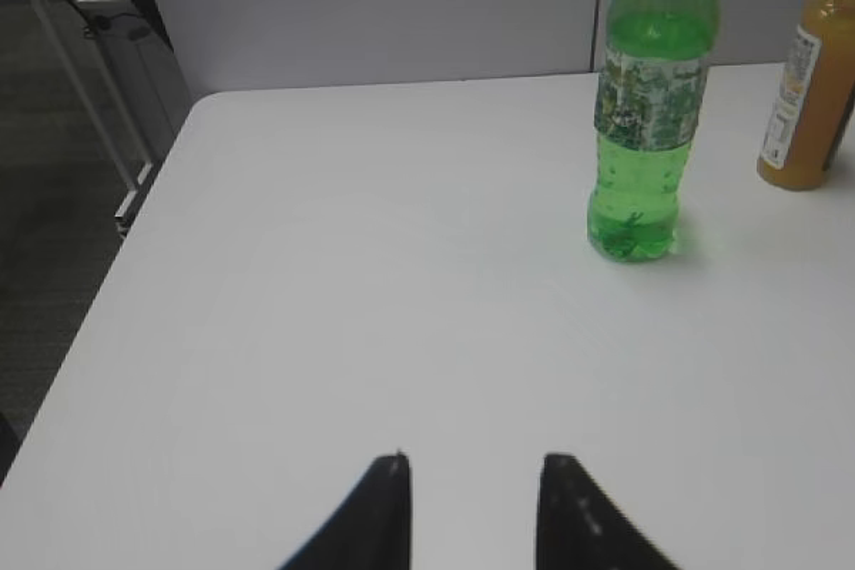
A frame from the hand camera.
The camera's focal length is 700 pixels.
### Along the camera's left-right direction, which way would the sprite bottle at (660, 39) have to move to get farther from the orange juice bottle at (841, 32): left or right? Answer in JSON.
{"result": "left"}

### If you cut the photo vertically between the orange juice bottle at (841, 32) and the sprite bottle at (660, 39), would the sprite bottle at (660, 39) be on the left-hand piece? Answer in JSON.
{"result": "yes"}

